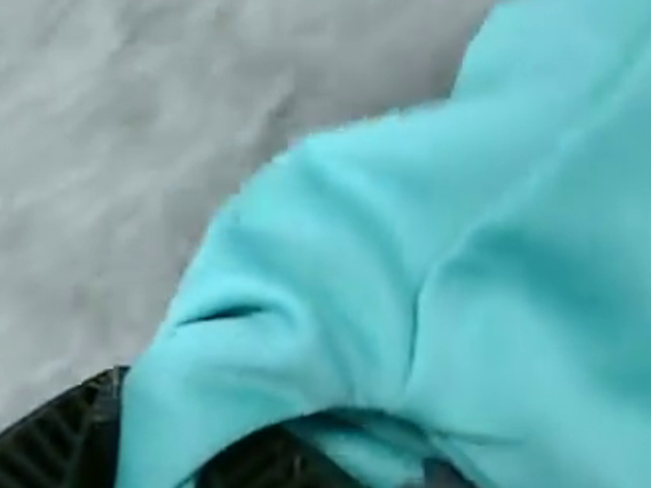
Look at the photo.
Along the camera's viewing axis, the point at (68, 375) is 14.8 centimetres out.
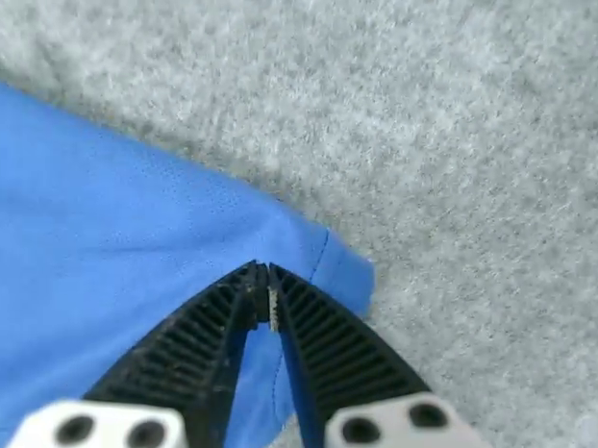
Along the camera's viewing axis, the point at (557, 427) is 20.8 centimetres out.
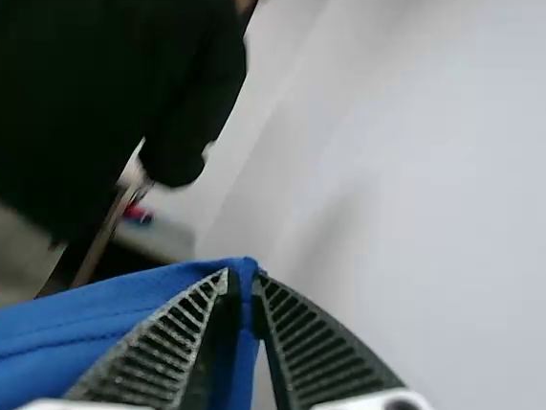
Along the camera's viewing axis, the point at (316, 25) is 157.2 centimetres out.
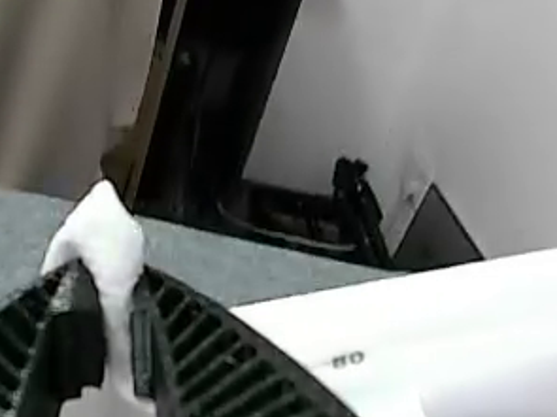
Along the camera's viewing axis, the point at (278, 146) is 196.6 centimetres out.
